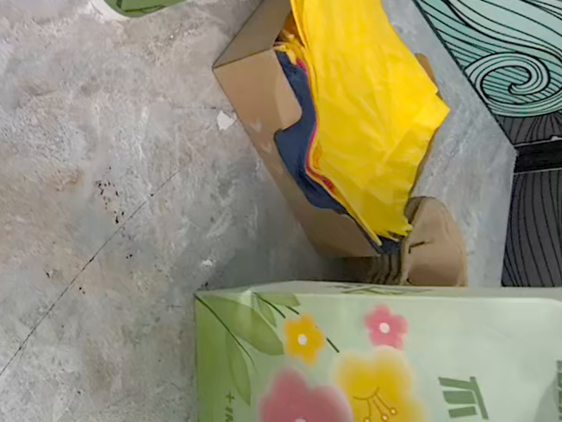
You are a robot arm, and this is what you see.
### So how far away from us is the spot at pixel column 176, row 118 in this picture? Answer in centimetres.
Somewhere near 44.6 centimetres.

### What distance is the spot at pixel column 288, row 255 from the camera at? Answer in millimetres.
About 543 millimetres from the camera.

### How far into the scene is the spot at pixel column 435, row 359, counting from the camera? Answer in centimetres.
About 34.2 centimetres.

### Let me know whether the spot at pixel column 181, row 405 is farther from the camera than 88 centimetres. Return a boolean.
false

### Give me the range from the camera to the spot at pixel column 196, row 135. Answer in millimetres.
462 millimetres, roughly.

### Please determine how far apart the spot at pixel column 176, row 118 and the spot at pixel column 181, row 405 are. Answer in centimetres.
approx 20.2 centimetres

